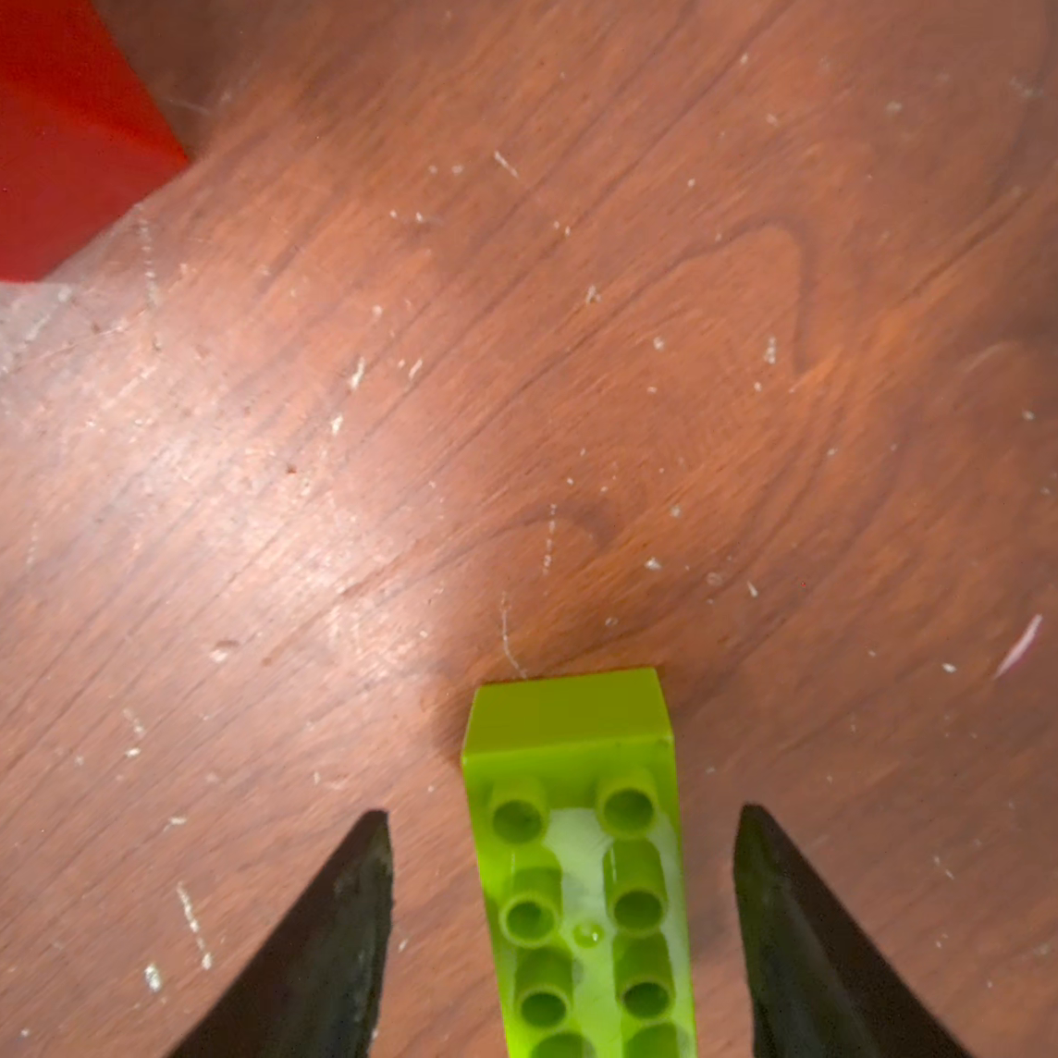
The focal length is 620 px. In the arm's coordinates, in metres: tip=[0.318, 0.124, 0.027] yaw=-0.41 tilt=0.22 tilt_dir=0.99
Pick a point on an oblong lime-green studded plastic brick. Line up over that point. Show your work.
Oblong lime-green studded plastic brick: pixel (579, 911)
Where the gripper would land: (572, 846)
Error right in the picture ≈ 0.001 m
Error up in the picture ≈ -0.004 m
Picture right, in the arm's axes = (cos(yaw), sin(yaw)) = (cos(-0.41), sin(-0.41)) = (0.917, -0.399)
Picture up, in the arm's axes = (-sin(yaw), cos(yaw)) = (0.399, 0.917)
Move = error right × picture right + error up × picture up = 0.001 × (0.917, -0.399) + (-0.004) × (0.399, 0.917) = (-0.001, -0.004) m
Goal = tip + move = (0.318, 0.124) + (-0.001, -0.004) = (0.317, 0.120) m
Distance to move = √((-0.001)² + (-0.004)²) = 0.004 m
Lined up before the move (within 0.02 m)? 0.004 < 0.02, so yes
